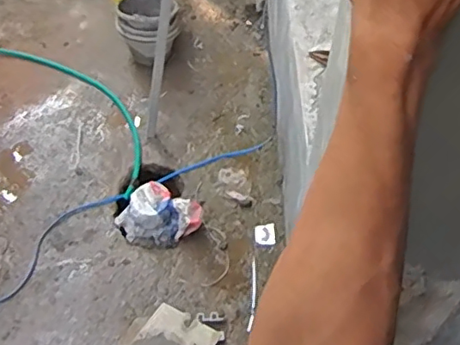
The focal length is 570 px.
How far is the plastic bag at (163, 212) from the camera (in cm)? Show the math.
Edges: (114, 220), (203, 220)
Real span ≈ 28.6 cm
Span in the image = 203 − 114 = 89 px
Distance from the camera = focal length × real span / span in the image = 570 × 28.6 / 89 = 183.2 cm
